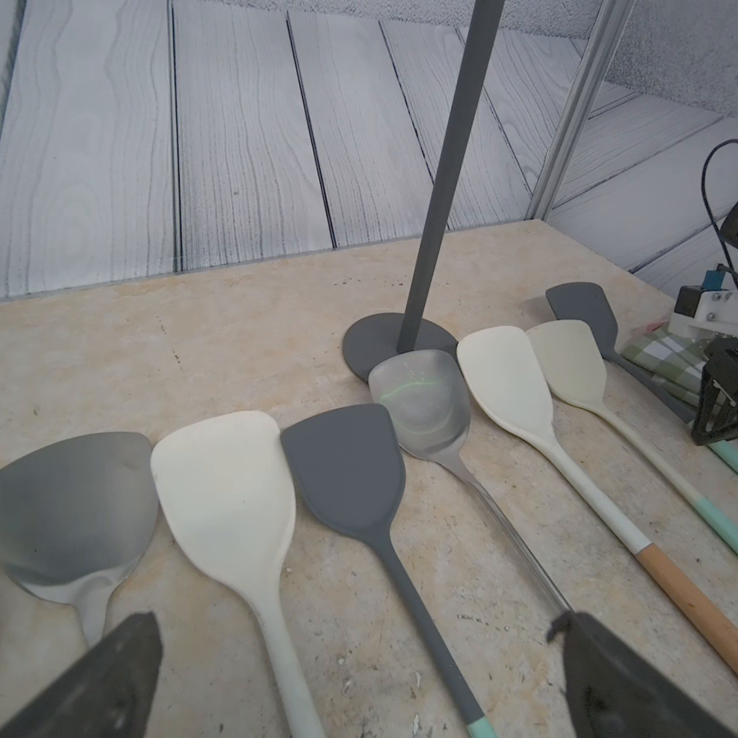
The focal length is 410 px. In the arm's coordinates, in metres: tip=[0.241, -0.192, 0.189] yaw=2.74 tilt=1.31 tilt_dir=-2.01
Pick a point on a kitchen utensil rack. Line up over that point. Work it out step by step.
Kitchen utensil rack: at (445, 159)
Going straight down, the gripper lands: below the picture
Gap right in the picture ≈ 0.078 m
Gap up in the picture ≈ 0.325 m
Picture right, in the arm's axes = (cos(yaw), sin(yaw)) = (cos(2.74), sin(2.74)) = (-0.920, 0.391)
Picture up, in the arm's axes = (-sin(yaw), cos(yaw)) = (-0.391, -0.920)
Move = gap right × picture right + gap up × picture up = 0.078 × (-0.920, 0.391) + 0.325 × (-0.391, -0.920) = (-0.199, -0.269) m
New position = tip + move = (0.241, -0.192) + (-0.199, -0.269) = (0.042, -0.461) m
Length of the move = √((-0.199)² + (-0.269)²) = 0.335 m
Lined up before the move (within 0.02 m)? 0.335 ≥ 0.02, so no
